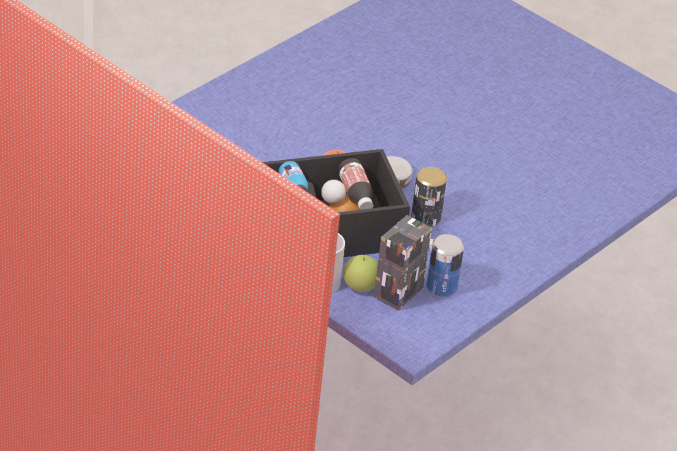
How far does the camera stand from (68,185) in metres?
4.18

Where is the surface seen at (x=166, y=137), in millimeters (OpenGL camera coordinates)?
(-317, 163, -3867)

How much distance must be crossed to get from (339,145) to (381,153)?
0.23m

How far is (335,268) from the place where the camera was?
170.30 inches

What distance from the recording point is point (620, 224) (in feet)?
15.16

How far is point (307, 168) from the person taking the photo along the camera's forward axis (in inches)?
178.12

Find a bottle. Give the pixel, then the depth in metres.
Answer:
(356, 183), 4.455 metres

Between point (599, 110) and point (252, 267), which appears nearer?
point (252, 267)

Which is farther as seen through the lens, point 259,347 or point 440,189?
point 440,189

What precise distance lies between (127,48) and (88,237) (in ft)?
7.12

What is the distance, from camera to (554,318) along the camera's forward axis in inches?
217.99

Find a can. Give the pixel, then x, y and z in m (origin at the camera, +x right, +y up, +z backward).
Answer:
[429,196], at (0.194, 0.063, -4.497)

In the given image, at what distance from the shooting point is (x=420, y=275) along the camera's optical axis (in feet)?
14.31

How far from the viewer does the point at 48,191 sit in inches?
166.97

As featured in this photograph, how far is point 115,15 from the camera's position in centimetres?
643.3

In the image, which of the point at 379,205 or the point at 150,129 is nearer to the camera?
the point at 150,129

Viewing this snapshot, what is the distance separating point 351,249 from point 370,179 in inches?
8.46

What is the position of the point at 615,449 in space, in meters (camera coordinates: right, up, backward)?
(0.683, -0.554, -5.183)

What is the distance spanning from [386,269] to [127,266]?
1.755ft
